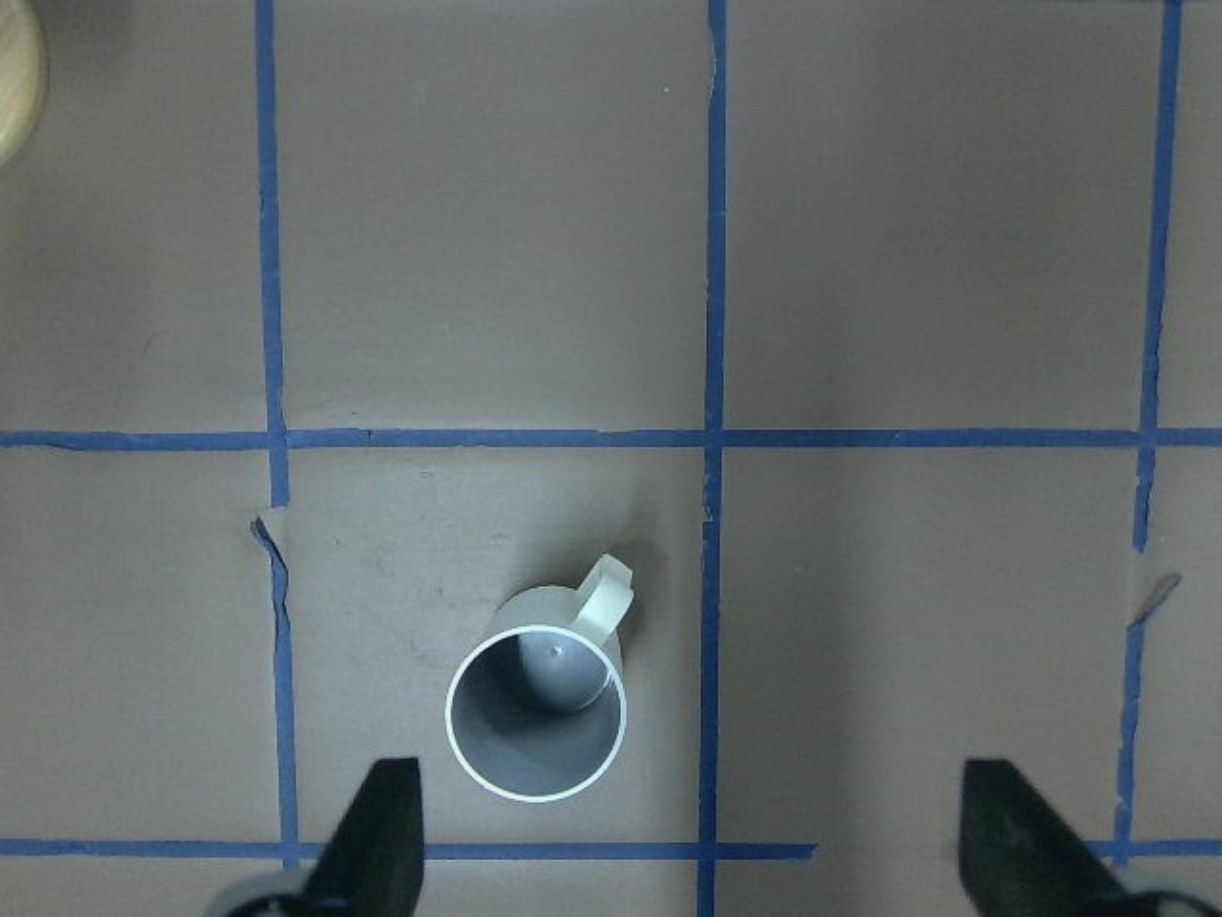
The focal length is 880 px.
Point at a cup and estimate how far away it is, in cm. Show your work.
Location: (537, 702)
Edges: (532, 801), (542, 587)
Span in the image = sqrt((542 - 532)**2 + (801 - 587)**2) = 214 px
Real span ~ 11.2 cm
Depth = focal length * real span / span in the image = 880 * 11.2 / 214 = 46.1 cm
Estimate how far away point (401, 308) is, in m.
0.48
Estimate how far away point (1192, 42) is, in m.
0.47
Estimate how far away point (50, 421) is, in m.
0.49
